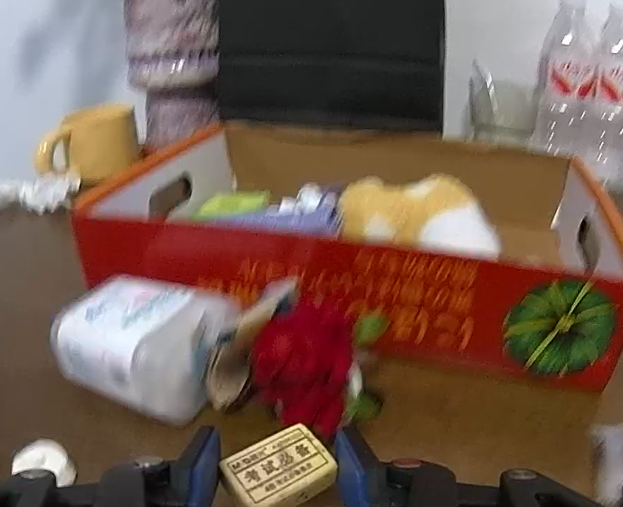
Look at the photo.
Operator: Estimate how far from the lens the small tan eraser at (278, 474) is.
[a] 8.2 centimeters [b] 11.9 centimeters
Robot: [b]
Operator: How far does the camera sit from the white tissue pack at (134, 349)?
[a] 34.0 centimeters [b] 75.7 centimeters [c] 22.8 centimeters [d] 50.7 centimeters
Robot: [c]
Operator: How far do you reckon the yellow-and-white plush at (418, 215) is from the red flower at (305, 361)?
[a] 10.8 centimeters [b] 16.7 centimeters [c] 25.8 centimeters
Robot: [b]
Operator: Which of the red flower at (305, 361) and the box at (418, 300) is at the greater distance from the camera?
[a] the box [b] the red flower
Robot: [a]
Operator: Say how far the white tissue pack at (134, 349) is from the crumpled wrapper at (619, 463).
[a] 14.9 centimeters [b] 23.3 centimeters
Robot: [b]
